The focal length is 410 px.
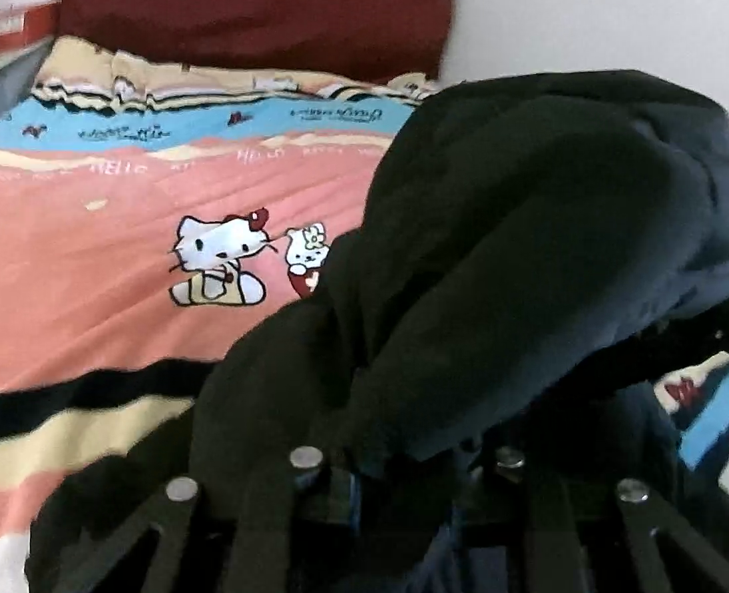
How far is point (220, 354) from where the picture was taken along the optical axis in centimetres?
36.2

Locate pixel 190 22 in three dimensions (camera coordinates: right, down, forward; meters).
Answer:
(-0.574, -0.837, 0.989)

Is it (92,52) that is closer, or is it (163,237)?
(163,237)

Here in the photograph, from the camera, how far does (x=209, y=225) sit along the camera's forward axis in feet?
1.649

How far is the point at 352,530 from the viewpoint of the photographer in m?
0.067

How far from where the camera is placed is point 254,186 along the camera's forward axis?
2.020 feet

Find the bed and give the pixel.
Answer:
[54,290]

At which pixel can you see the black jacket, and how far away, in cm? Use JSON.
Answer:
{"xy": [534, 236], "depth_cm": 7.7}

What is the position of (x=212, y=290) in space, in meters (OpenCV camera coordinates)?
(-0.162, -0.004, 0.417)

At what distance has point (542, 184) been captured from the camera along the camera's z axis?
0.078 meters

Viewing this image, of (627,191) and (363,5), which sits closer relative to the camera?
(627,191)

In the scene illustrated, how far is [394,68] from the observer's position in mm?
1389

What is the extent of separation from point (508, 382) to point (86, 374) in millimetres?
336

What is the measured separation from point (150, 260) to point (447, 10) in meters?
1.532

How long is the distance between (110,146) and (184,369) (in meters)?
0.568

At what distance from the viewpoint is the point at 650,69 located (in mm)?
745

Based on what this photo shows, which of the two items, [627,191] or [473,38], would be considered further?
[473,38]

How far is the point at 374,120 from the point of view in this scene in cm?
102.1

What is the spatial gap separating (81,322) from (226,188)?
33.7 centimetres
